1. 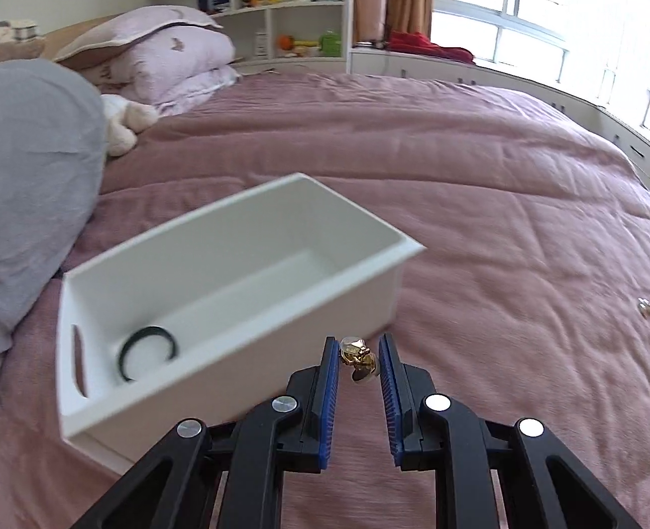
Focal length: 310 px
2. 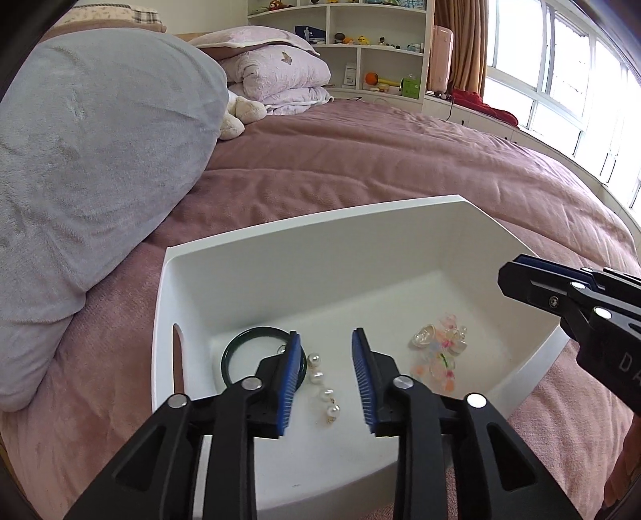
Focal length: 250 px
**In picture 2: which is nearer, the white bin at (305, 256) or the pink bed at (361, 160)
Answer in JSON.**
{"estimate": "white bin"}

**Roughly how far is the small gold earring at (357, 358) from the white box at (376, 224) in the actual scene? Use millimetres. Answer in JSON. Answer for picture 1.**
{"estimate_mm": 163}

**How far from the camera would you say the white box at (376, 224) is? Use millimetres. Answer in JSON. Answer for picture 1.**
{"estimate_mm": 259}

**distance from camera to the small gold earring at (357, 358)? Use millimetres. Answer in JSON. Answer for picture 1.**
{"estimate_mm": 116}

